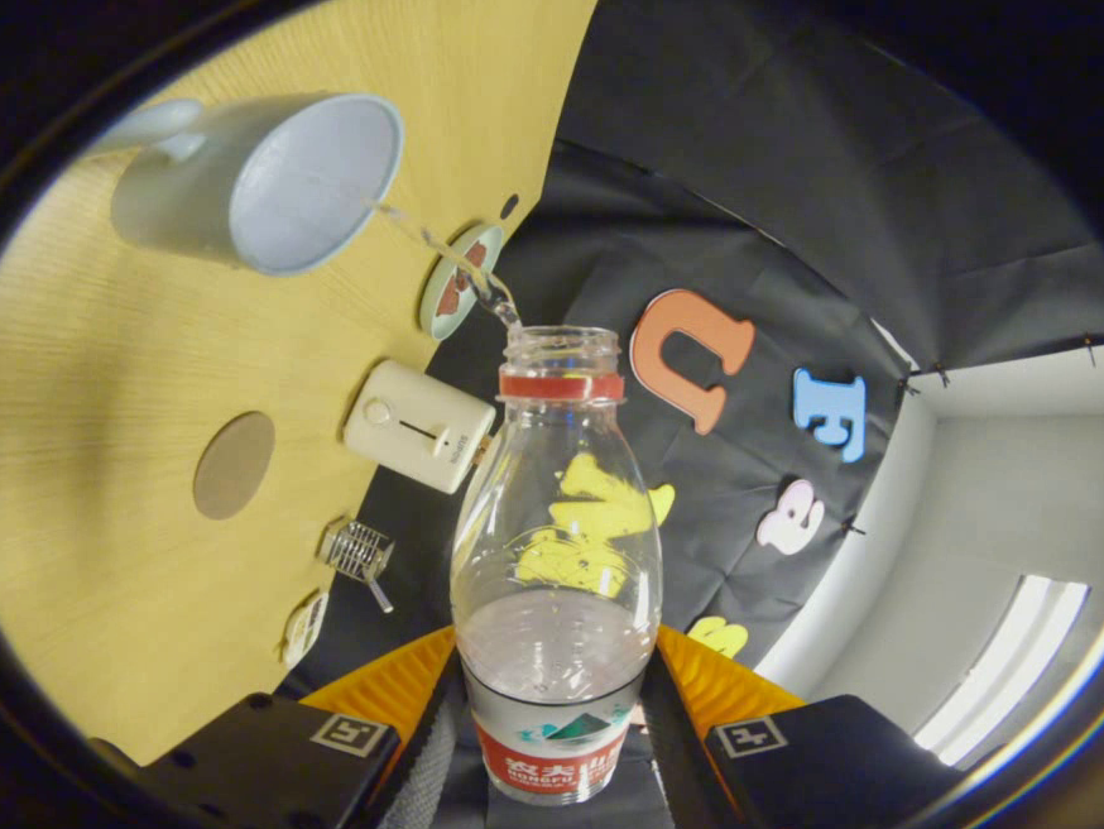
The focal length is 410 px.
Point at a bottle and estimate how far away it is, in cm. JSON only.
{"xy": [556, 546], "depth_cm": 9.2}
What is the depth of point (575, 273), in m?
0.796
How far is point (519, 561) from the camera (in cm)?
9.4
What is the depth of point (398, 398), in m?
0.448
